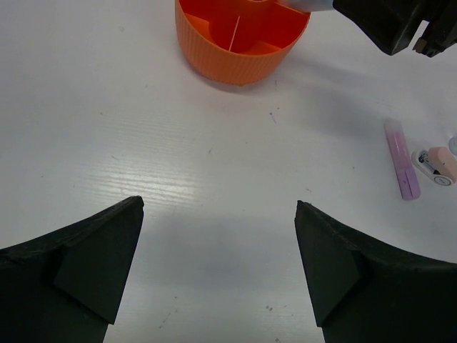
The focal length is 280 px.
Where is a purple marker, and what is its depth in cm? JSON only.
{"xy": [401, 161], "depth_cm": 40.9}
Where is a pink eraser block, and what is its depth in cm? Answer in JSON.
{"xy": [436, 166], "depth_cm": 39.4}
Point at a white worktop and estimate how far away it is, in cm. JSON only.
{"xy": [107, 128], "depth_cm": 34.2}
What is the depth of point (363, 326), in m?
0.08
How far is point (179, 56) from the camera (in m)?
0.37
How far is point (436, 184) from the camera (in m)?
0.42
